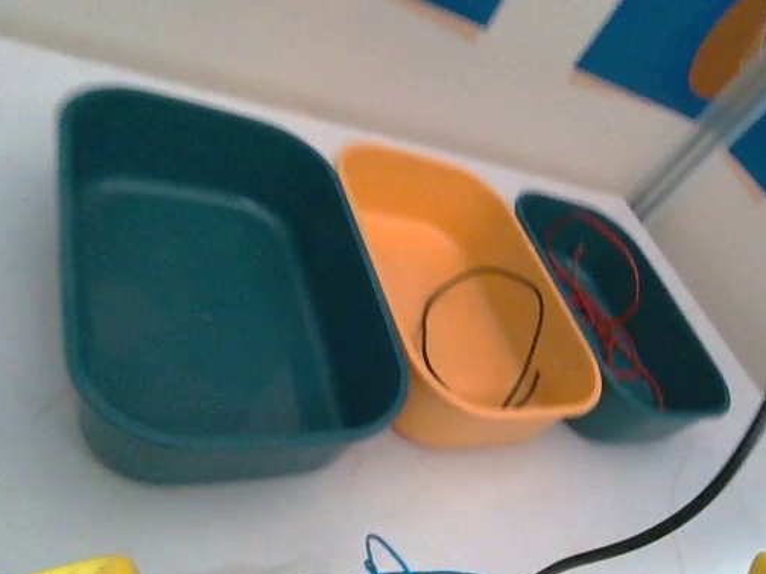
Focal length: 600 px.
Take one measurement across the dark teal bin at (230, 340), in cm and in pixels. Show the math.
True size ≈ 16.3 cm
Edge pixels: (63, 289), (375, 276)
Size in pixels = √((375 − 63)² + (289 − 276)²) = 312 px
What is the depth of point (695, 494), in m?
0.51
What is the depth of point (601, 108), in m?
0.70
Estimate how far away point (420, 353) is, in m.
0.43
